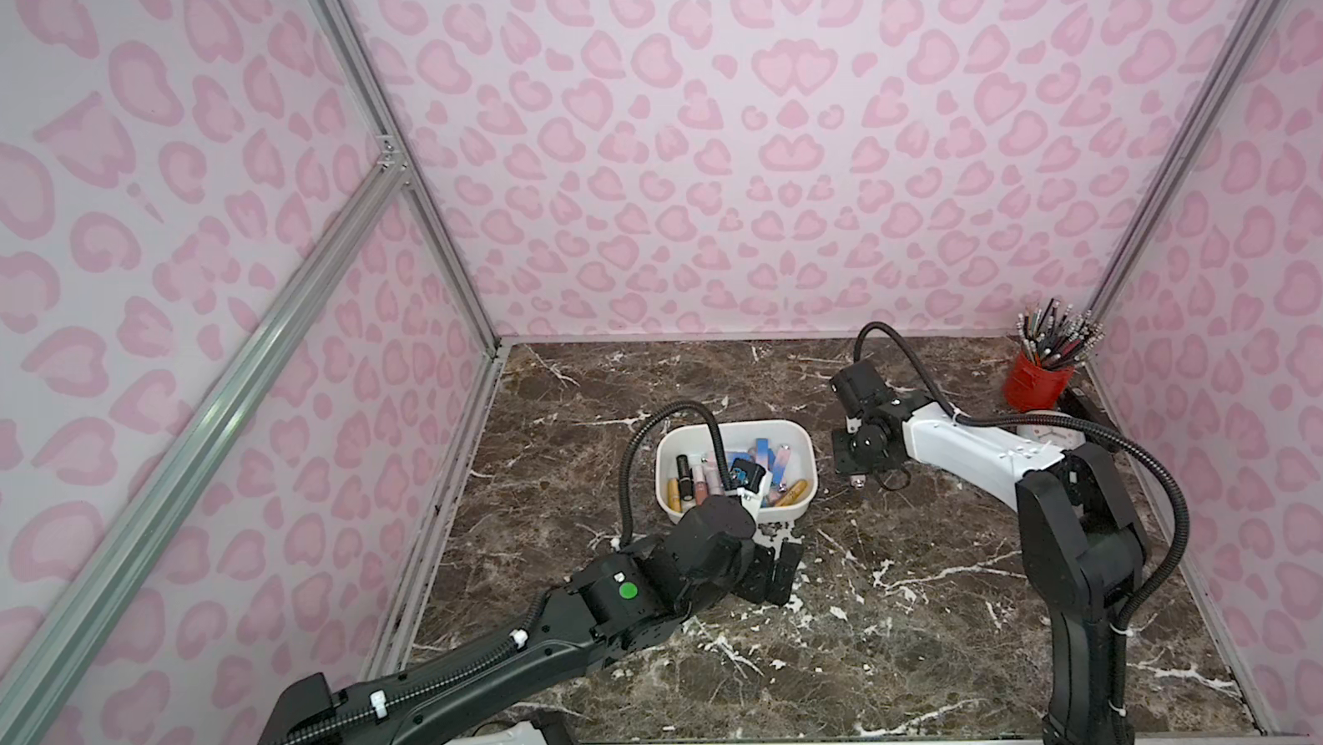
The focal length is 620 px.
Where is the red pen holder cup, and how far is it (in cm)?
(1028, 387), 105.5 cm
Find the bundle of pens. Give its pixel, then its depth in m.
(1053, 337), 1.047 m
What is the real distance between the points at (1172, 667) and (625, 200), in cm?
106.4
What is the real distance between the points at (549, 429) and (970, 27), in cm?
90.3
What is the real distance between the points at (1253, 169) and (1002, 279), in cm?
40.0
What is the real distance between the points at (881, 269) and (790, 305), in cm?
18.7
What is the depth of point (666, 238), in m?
1.11
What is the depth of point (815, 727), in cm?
79.5
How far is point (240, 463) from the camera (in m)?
0.70
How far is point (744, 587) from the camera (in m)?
0.68
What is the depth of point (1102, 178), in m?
1.02
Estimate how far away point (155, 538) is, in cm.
55.5
